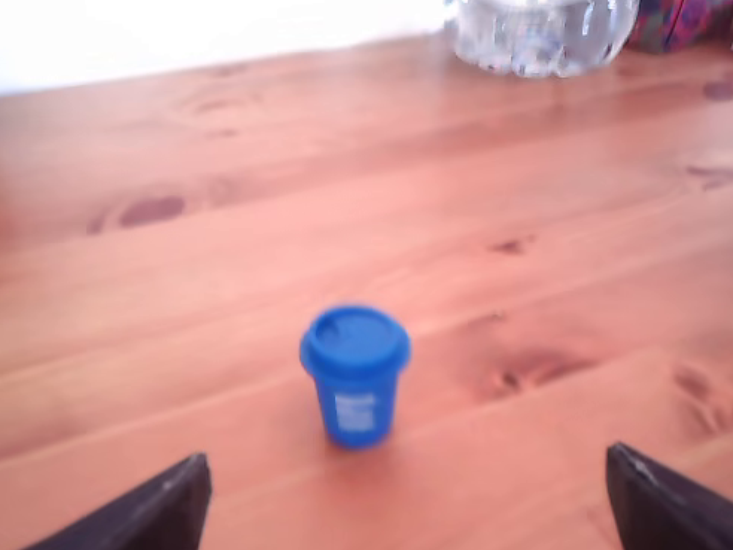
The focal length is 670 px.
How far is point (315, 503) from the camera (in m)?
0.217
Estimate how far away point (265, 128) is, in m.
0.447
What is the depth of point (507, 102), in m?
0.478
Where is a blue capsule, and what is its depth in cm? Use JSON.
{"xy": [352, 374], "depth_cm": 20.7}
